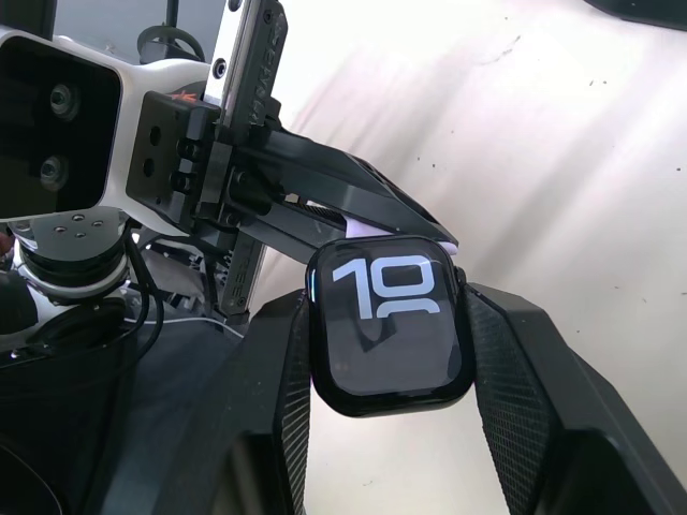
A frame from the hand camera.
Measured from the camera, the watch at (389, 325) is 91 mm away.
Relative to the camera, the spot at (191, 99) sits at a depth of 134 mm.
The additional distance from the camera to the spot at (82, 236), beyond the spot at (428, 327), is 152 mm.
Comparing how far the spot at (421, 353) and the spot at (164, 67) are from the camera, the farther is the spot at (164, 67).
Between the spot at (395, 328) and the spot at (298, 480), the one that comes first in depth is the spot at (298, 480).
